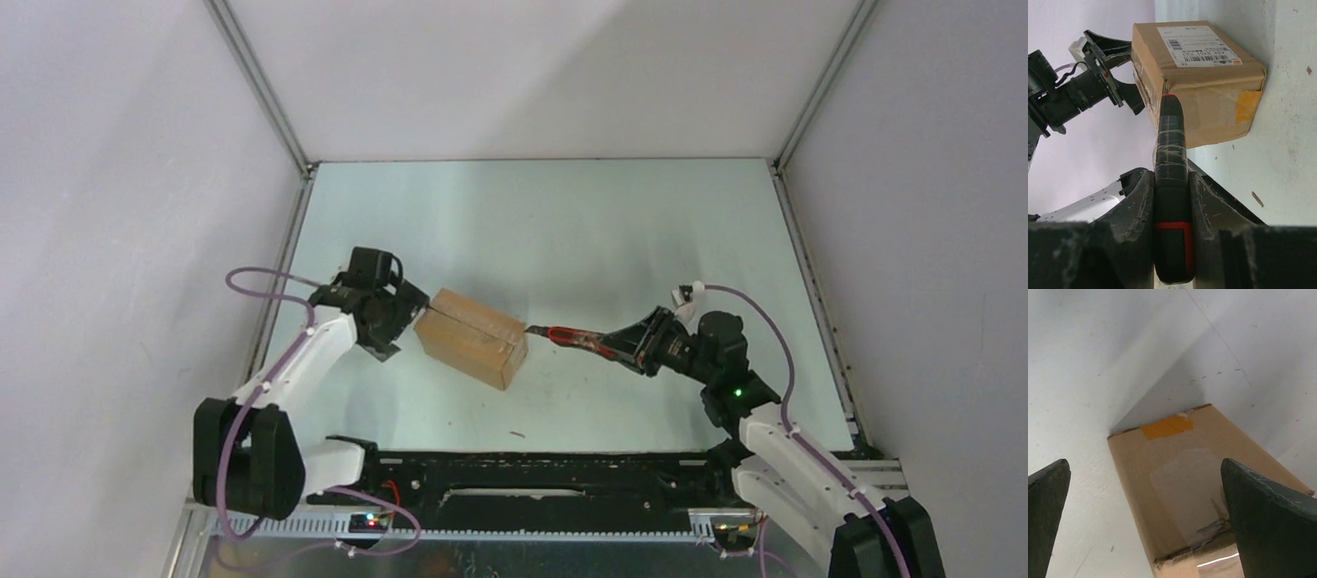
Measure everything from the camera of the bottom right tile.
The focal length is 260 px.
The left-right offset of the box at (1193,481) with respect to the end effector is 3.0 centimetres to the right.
